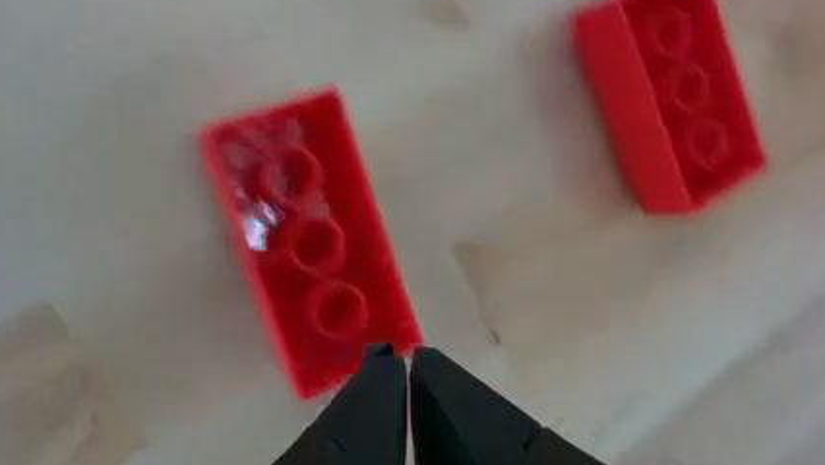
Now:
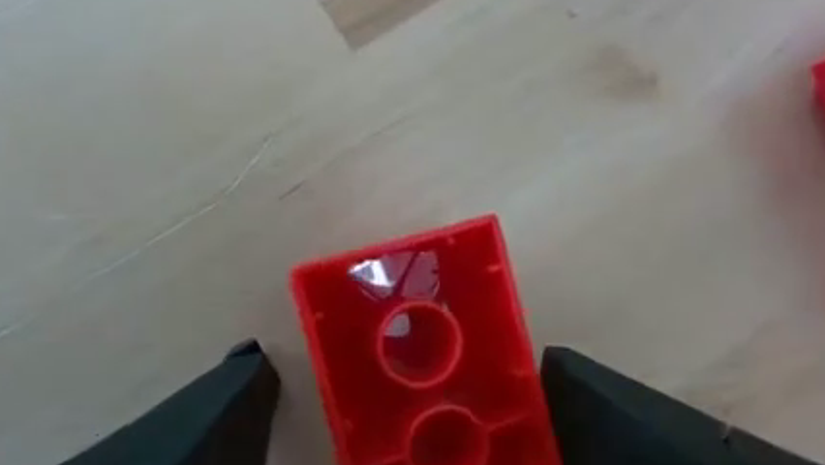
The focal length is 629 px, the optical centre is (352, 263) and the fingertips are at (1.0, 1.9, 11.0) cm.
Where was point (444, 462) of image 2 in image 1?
[316, 256]
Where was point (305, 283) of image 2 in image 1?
[211, 136]
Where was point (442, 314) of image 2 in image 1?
[307, 155]
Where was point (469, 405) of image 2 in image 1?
[331, 217]
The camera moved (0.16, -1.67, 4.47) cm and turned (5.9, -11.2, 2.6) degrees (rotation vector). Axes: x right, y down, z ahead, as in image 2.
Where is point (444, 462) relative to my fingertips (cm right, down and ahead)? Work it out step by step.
In image 1: (316, 256)
Lens distortion: small
With the camera's turn undone = (316, 256) rotated by (-5.9, 11.2, -2.6) degrees = (441, 320)
Disparity in y = 320 - 462 = -142 px
Pixels from centre = 320 - 263 = 57 px
Depth = (focal length * move down - pixels from centre * move ahead) / disparity = (629 * (-1.67) - 57 * 4.47) / (-142) = (-1050.43 - 254.79) / (-142) = -1305.22 / (-142) = 9.2 cm
Right of the camera = (x - centre x) * depth / focal length = (444 - 352) * 9.2 / 629 = 1.3 cm
Down from the camera = (y - centre y) * depth / focal length = (462 - 263) * 9.2 / 629 = 2.9 cm
Offset = (right, down, depth) - fingertips = (1.3, 2.9, 9.2) - (1.0, 1.9, 11.0) = (0.3, 1.0, -1.8) cm
Would the fingertips close on that exact spot? yes
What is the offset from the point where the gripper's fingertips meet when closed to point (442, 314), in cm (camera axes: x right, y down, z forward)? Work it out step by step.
In image 1: (307, 155)
Lens distortion: small
With the camera's turn undone = (307, 155) rotated by (-5.9, 11.2, -2.6) degrees = (427, 220)
Disparity in y = 220 - 314 = -94 px
Pixels from centre = 220 - 263 = -43 px
Depth = (focal length * move down - pixels from centre * move ahead) / disparity = (629 * (-1.67) - (-43) * 4.47) / (-94) = (-1050.43 - (-192.21)) / (-94) = -858.22 / (-94) = 9.1 cm
Right of the camera = (x - centre x) * depth / focal length = (442 - 352) * 9.1 / 629 = 1.3 cm
Down from the camera = (y - centre y) * depth / focal length = (314 - 263) * 9.1 / 629 = 0.7 cm
Offset = (right, down, depth) - fingertips = (1.3, 0.7, 9.1) - (1.0, 1.9, 11.0) = (0.3, -1.2, -1.9) cm
Would the fingertips close on that exact spot? maybe
